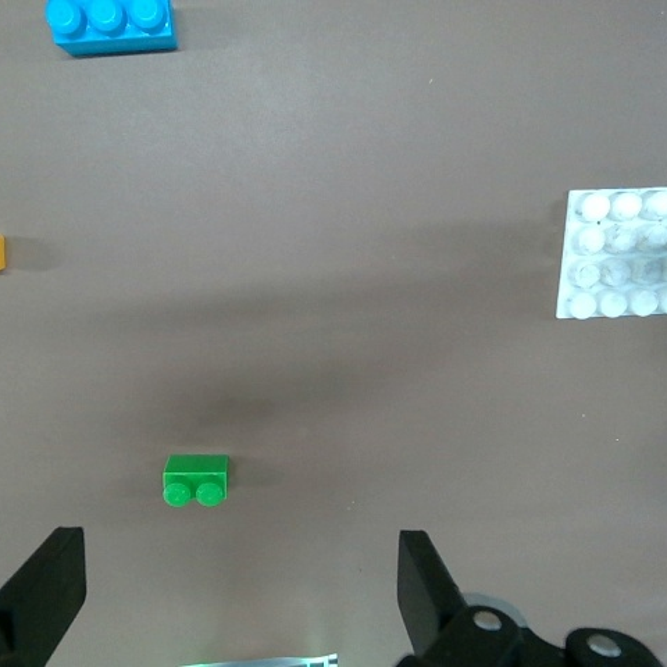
Operator: What is the distance between the camera and the green brick seen at column 192, row 475? Answer in cm.
Robot: 54.4 centimetres
Operator: Which direction, up or down in its own view, must the hand go to point right at the blue brick seen at column 86, row 27?
Robot: up
Operator: Relative to my gripper, is the green brick seen at column 192, row 475 on the left or the right?
Robot: left
Operator: Sideways move to line up with the blue brick seen at column 86, row 27, please. Answer in cm.
Robot: left: 14.1 centimetres
Operator: gripper pushed 40 centimetres where it points... still short of the blue brick seen at column 86, row 27? (Y/N)
Robot: N
